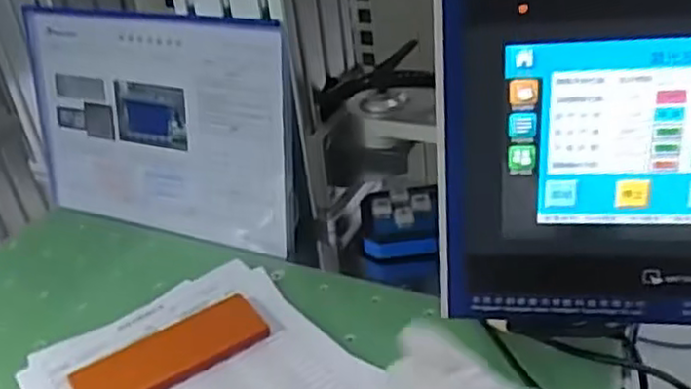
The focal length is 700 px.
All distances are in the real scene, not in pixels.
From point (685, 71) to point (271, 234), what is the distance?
39.9 cm

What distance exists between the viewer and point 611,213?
441 mm

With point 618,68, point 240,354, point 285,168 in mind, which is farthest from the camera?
point 285,168

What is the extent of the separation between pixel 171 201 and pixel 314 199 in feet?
0.47

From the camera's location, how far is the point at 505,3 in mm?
393

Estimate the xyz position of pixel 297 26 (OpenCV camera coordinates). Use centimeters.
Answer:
(-4.2, -14.7, 61.4)

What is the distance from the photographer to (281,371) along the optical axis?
0.53 m

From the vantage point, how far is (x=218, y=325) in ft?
1.90

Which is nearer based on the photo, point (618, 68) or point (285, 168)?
point (618, 68)

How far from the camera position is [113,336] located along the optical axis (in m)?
0.59

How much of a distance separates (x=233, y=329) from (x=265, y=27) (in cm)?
25.3

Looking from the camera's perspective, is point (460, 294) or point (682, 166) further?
point (460, 294)

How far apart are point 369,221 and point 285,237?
8.3 cm

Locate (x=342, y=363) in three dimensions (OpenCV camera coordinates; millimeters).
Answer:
(-2, 127, 529)

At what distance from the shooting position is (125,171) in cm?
70.1

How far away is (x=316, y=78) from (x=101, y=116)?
0.752 ft

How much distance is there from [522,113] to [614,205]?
0.273ft

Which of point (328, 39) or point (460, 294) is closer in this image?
point (460, 294)

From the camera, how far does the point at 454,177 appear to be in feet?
1.47

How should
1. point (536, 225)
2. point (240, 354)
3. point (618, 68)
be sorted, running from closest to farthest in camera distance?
point (618, 68) → point (536, 225) → point (240, 354)

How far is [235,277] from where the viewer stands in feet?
2.09

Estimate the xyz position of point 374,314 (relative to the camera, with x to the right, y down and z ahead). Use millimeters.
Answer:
(24, 100, 588)

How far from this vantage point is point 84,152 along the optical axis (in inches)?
28.60
